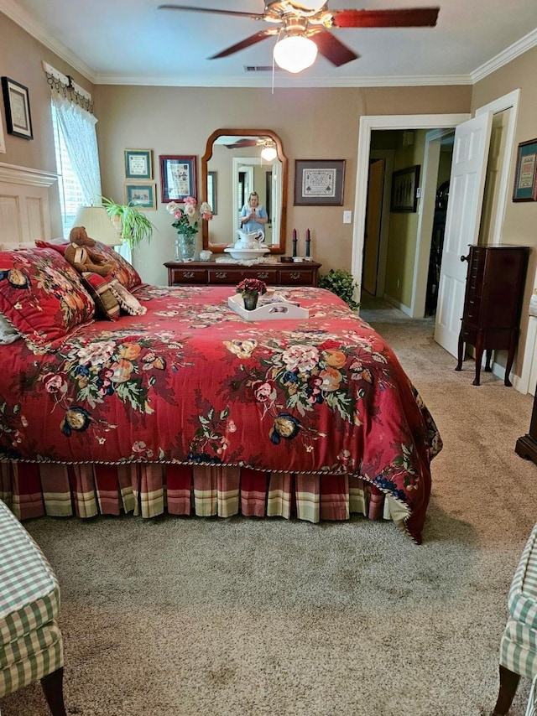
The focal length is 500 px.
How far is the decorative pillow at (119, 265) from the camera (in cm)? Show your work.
Edges: (97, 241), (137, 287)
Real size ≈ 37.8 cm
Size in pixels = sqrt((137 - 97)^2 + (287 - 241)^2) = 61 px
Depth = focal length * real size / size in pixels = 500 * 37.8 / 61 = 309.8 cm
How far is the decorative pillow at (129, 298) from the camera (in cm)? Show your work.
Edges: (109, 282), (143, 315)
Real size ≈ 23.7 cm
Size in pixels = sqrt((143 - 109)^2 + (315 - 282)^2) = 47 px
Depth = focal length * real size / size in pixels = 500 * 23.7 / 47 = 252.1 cm
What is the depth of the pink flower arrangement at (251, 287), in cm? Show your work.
Edges: (237, 286), (266, 289)
Real size ≈ 15.0 cm
Size in pixels = sqrt((266 - 237)^2 + (289 - 286)^2) = 29 px
Depth = focal length * real size / size in pixels = 500 * 15.0 / 29 = 258.6 cm
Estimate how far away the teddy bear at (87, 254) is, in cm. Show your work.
Edges: (72, 228), (110, 275)
Real size ≈ 30.3 cm
Size in pixels = sqrt((110 - 72)^2 + (275 - 228)^2) = 60 px
Depth = focal length * real size / size in pixels = 500 * 30.3 / 60 = 252.5 cm
